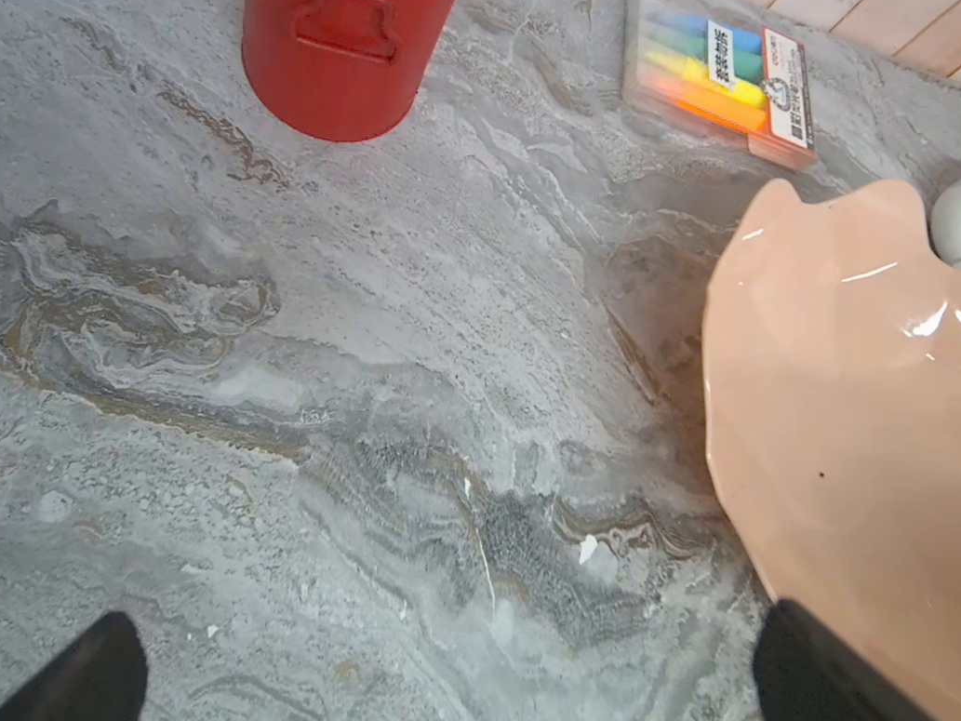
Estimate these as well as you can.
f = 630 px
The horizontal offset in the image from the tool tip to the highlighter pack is 176mm right.
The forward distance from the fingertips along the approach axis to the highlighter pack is 348mm.
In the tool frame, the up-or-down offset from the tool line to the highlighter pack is 22mm up.
